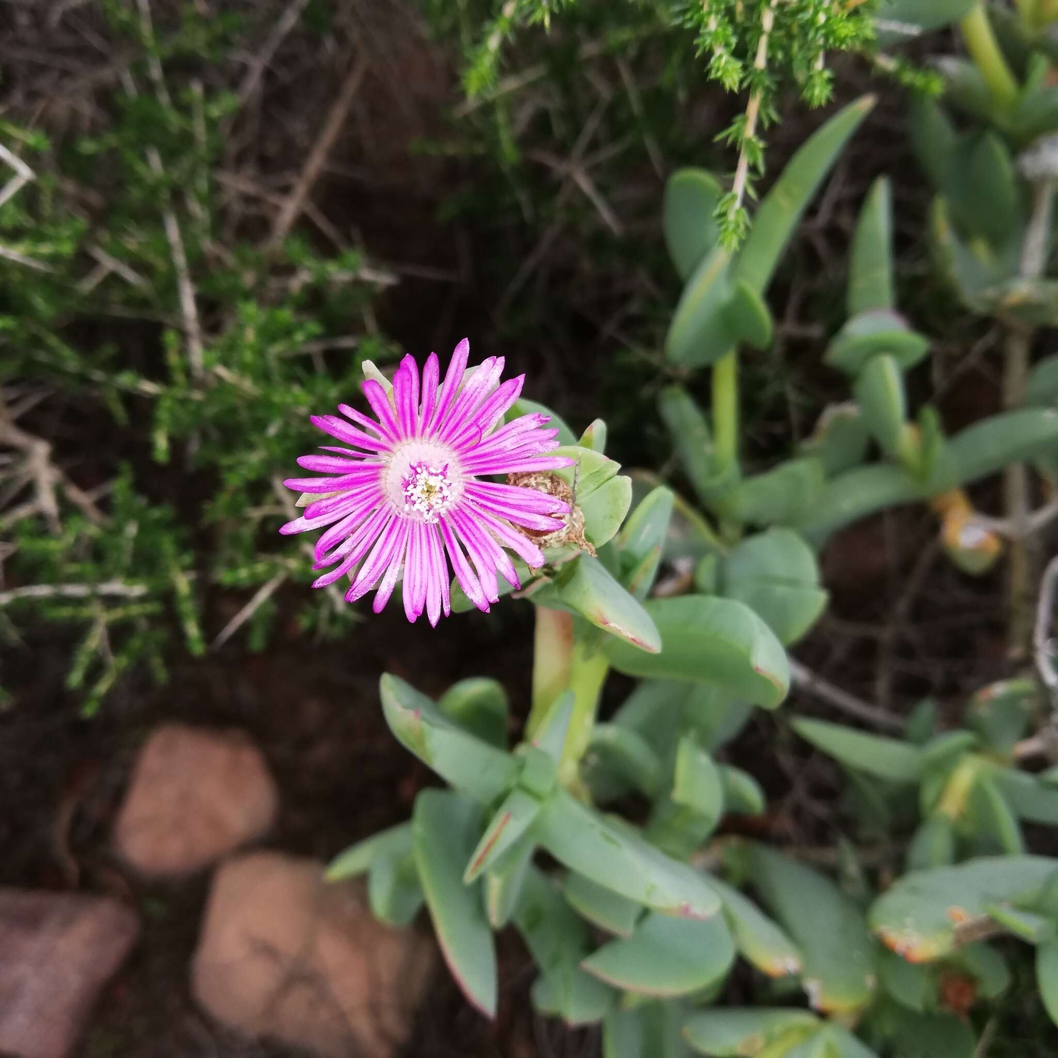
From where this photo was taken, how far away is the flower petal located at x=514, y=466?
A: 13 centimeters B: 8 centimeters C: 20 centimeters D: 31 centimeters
C: 20 centimeters
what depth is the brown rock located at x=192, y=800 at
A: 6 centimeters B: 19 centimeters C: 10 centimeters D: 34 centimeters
D: 34 centimeters
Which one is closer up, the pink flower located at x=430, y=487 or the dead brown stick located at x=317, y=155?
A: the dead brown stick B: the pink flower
B: the pink flower
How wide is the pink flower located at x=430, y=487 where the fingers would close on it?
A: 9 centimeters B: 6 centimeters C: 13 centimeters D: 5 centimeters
D: 5 centimeters
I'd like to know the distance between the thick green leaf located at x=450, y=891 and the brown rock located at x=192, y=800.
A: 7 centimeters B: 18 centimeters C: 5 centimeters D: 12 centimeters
D: 12 centimeters
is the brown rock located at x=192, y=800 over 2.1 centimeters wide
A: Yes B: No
A: Yes
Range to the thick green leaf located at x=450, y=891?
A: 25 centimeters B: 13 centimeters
A: 25 centimeters
